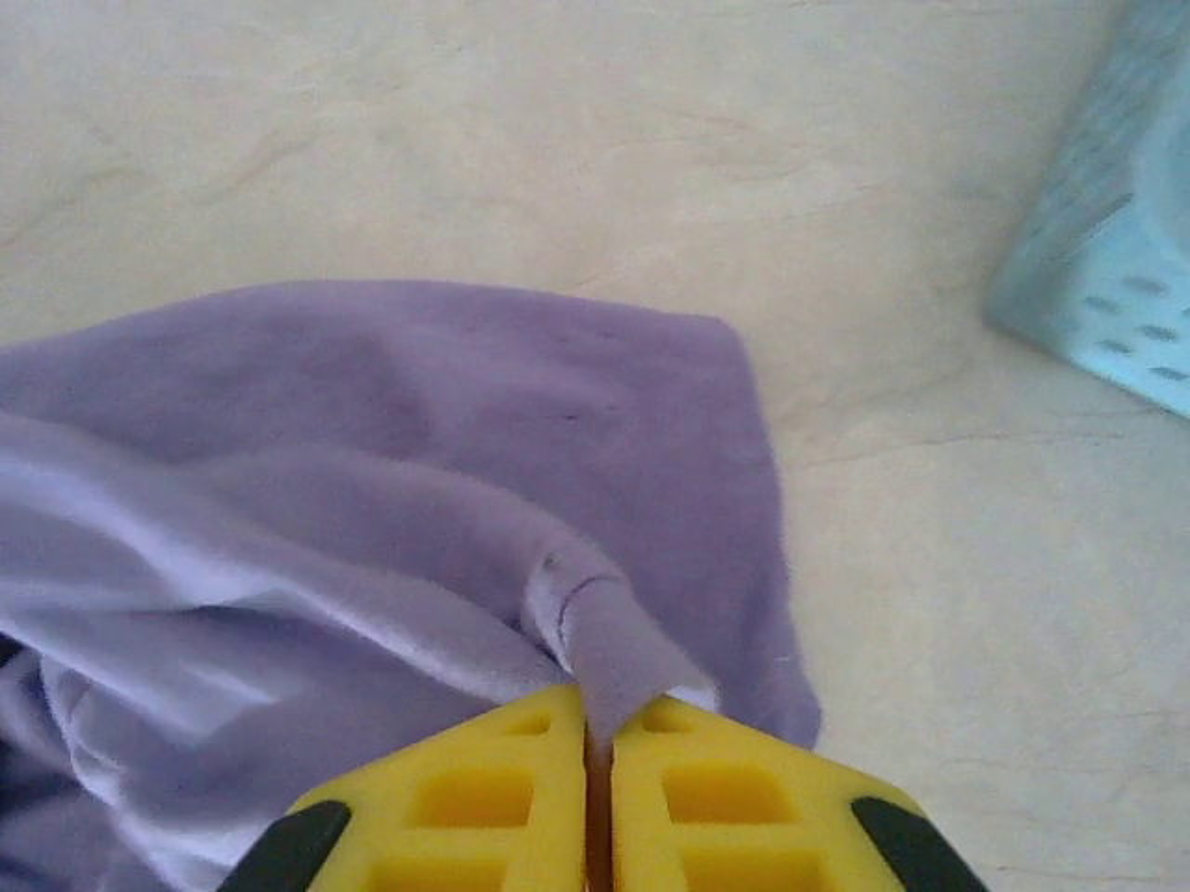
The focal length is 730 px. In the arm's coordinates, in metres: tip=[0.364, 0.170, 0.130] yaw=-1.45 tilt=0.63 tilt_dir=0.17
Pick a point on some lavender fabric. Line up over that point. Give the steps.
Lavender fabric: pixel (320, 519)
Spot straight below the gripper: (610, 641)
Gap right in the picture ≈ -0.071 m
Gap up in the picture ≈ 0.033 m
Picture right, in the arm's axes = (cos(yaw), sin(yaw)) = (cos(-1.45), sin(-1.45)) = (0.121, -0.993)
Picture up, in the arm's axes = (-sin(yaw), cos(yaw)) = (0.993, 0.121)
Move = gap right · picture right + gap up · picture up = -0.071 · (0.121, -0.993) + 0.033 · (0.993, 0.121) = (0.024, 0.074) m
New position = tip + move = (0.364, 0.170) + (0.024, 0.074) = (0.388, 0.244) m
Distance to move = √(0.024² + 0.074²) = 0.078 m
Lined up before moving (within 0.02 m)? 0.078 ≥ 0.02, so no
